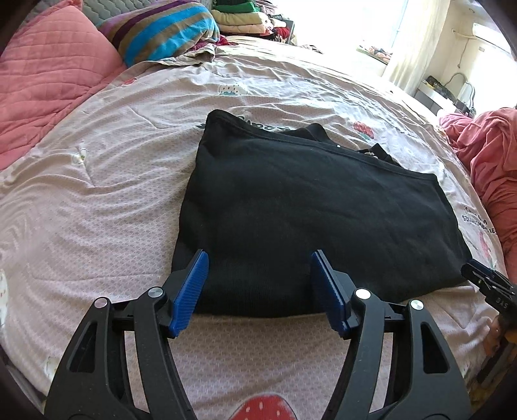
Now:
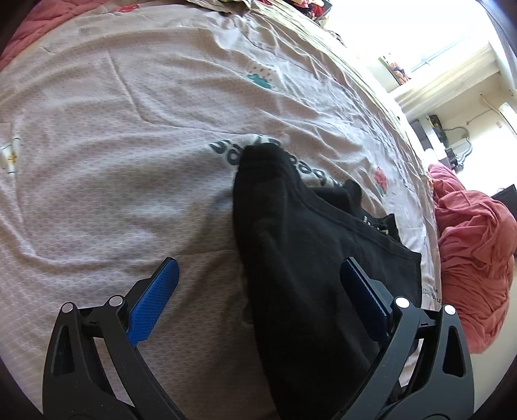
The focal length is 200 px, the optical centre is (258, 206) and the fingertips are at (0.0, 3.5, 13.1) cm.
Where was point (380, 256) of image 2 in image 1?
[370, 170]
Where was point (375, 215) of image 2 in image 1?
[357, 149]
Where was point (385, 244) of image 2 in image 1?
[372, 162]
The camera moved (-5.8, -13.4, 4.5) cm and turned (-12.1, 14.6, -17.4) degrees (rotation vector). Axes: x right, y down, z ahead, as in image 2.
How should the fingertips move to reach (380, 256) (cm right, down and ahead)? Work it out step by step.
Match in image 1: (370, 170)
Lens distortion: too large to triangulate
Depth by eye ≈ 22.2 cm
Right of the camera ≈ 16.2 cm
Down from the camera ≈ 6.6 cm
From the fingertips = (right, down, depth) - fingertips = (16.2, 6.6, 22.2) - (0.0, 3.5, 13.1) = (16.2, 3.1, 9.1) cm
Between the fingers? no
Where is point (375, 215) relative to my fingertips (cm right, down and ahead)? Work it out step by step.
Match in image 1: (357, 149)
Lens distortion: large, but it has little effect on this depth
With the camera's turn undone = (357, 149) rotated by (12.1, -14.6, 17.4) degrees = (322, 133)
Parallax in y = 133 - 215 = -82 px
Pixels from centre = 133 - 206 = -73 px
Depth = (focal length * move down - pixels from centre * move ahead) / parallax = (200 * (-13.4) - (-73) * 4.5) / (-82) = (-2680 - (-328.5)) / (-82) = -2351.5 / (-82) = 28.7 cm
Right of the camera ≈ 19.2 cm
Down from the camera ≈ 1.6 cm
From the fingertips = (right, down, depth) - fingertips = (19.2, 1.6, 28.7) - (0.0, 3.5, 13.1) = (19.2, -1.9, 15.6) cm
Between the fingers? no
